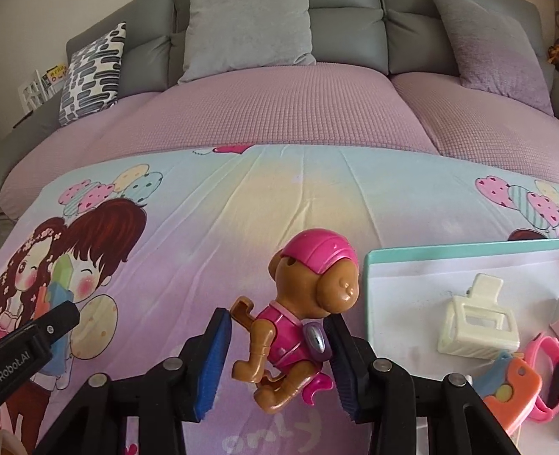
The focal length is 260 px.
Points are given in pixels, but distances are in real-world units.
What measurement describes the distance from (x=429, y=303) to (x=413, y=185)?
13.1cm

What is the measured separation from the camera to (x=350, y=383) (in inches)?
2.66

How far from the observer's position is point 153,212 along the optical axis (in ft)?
0.837

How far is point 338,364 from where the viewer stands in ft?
0.275

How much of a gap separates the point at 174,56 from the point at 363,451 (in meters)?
1.131

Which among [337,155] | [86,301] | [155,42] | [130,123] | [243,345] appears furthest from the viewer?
[155,42]

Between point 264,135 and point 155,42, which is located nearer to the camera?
point 264,135

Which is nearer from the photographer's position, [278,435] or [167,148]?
[278,435]

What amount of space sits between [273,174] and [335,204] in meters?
0.079

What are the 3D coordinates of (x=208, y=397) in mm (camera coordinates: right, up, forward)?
(-23, -54, 69)

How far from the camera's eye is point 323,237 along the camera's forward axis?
10.8cm

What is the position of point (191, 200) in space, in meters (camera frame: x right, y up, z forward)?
(-0.091, 0.029, 0.260)

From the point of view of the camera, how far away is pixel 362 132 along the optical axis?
347mm

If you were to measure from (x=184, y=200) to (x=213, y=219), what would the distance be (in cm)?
5.1

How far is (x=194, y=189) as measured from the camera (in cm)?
27.2

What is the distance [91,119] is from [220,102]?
0.624 meters

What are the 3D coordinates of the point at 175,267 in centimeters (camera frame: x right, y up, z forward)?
(-8.7, -3.2, 20.5)

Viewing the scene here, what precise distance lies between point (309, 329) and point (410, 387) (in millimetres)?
47

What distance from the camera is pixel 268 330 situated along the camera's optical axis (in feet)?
0.318

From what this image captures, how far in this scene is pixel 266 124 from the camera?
0.381 m

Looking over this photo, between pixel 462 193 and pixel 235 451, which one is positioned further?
pixel 462 193

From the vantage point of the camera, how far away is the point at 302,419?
0.122m

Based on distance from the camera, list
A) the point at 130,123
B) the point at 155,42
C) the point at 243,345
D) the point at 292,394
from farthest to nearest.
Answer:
the point at 155,42 → the point at 130,123 → the point at 243,345 → the point at 292,394
